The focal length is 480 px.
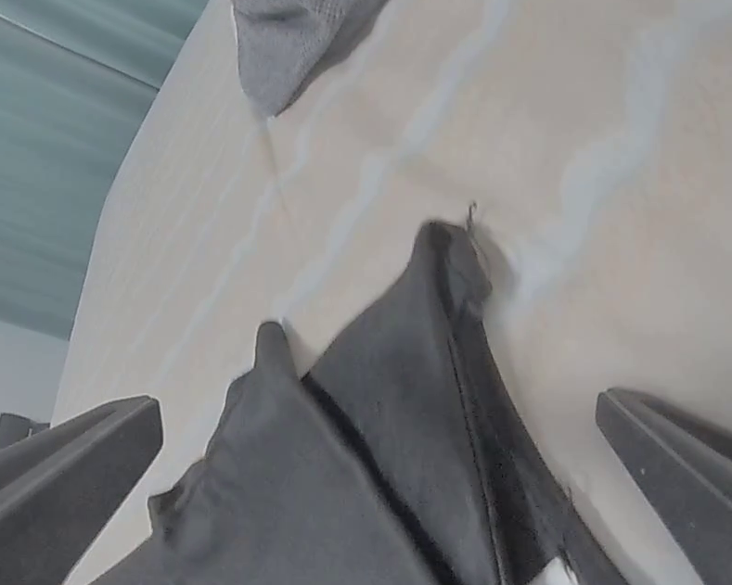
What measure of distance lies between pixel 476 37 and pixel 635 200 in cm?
9.4

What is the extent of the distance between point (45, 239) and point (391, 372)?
7.420 feet

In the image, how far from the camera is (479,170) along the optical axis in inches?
5.70

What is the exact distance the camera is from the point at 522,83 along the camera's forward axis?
0.14 m

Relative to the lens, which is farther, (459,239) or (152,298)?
(152,298)

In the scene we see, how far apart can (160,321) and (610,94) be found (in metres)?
0.37

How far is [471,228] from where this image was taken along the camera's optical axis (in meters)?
0.14

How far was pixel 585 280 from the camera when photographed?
0.11 m

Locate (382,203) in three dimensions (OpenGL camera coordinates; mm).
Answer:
(6, 33, -181)

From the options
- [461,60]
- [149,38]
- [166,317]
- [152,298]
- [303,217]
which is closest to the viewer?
[461,60]

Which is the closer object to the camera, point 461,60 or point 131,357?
point 461,60

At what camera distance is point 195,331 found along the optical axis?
12.09 inches

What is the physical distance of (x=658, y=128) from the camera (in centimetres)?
9.7

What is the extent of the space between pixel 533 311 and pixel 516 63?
8.0 centimetres

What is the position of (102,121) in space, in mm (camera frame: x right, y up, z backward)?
(-961, 571, -1518)

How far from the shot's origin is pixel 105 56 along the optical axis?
1.33m

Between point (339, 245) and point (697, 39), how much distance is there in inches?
5.77

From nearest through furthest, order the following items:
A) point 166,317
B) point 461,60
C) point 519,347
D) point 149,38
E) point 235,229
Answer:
1. point 519,347
2. point 461,60
3. point 235,229
4. point 166,317
5. point 149,38

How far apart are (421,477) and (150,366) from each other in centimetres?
30.2

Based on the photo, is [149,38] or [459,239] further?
[149,38]

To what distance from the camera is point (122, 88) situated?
1.43 metres

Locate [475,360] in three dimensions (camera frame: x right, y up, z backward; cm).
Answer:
(2.8, -1.8, -12.7)

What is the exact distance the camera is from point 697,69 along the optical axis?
89 mm
